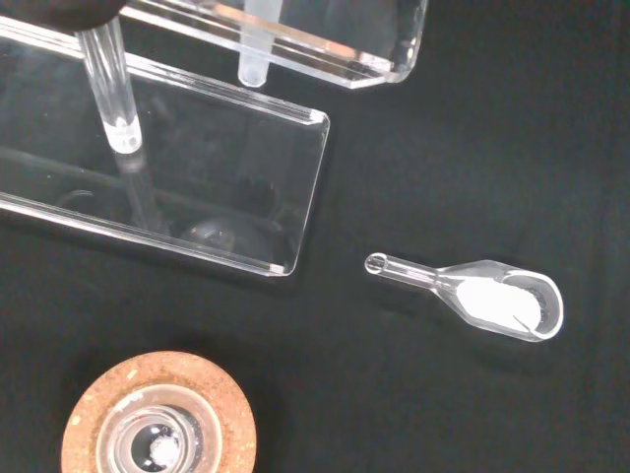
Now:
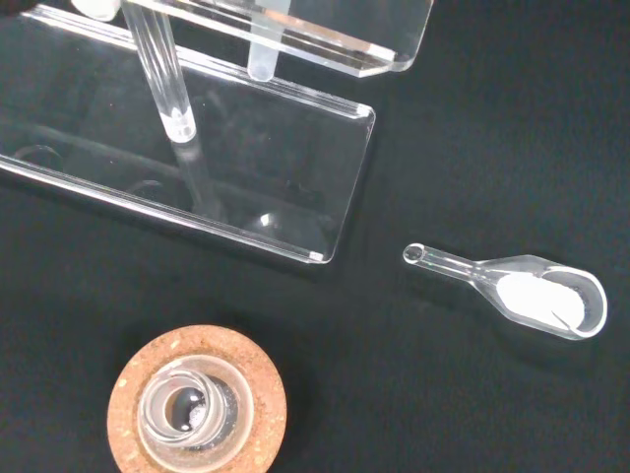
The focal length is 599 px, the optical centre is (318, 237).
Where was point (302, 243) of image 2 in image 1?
[261, 256]
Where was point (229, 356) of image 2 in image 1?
[192, 383]
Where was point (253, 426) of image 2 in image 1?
[222, 455]
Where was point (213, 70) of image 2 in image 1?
[156, 75]
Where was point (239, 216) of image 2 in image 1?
[191, 229]
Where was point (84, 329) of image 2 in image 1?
[25, 361]
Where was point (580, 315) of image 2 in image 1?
[537, 317]
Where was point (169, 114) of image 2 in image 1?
[114, 124]
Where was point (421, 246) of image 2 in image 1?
[384, 256]
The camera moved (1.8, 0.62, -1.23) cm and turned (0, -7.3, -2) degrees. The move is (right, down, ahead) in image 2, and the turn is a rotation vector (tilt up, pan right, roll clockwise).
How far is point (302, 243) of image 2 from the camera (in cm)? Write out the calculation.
Match in image 1: (261, 256)
Lens distortion: small
With the camera's turn undone = (261, 256) rotated by (0, 7.3, 2) degrees = (337, 255)
Shift in x = 337 - 302 = 35 px
Pixels from centre = 337 - 318 = 19 px
Depth = (focal length * move right - pixels from centre * move ahead) / shift = (599 * 1.8 - 19 * (-1.23)) / 35 = (1078.2 - (-23.37)) / 35 = 1101.57 / 35 = 31.5 cm
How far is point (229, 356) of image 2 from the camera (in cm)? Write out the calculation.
Match in image 1: (192, 383)
Lens distortion: small
With the camera's turn undone = (192, 383) rotated by (0, 7.3, 2) degrees = (265, 377)
Shift in x = 265 - 229 = 36 px
Pixels from centre = 265 - 318 = -53 px
Depth = (focal length * move right - pixels from centre * move ahead) / shift = (599 * 1.8 - (-53) * (-1.23)) / 36 = (1078.2 - 65.19) / 36 = 1013.01 / 36 = 28.1 cm
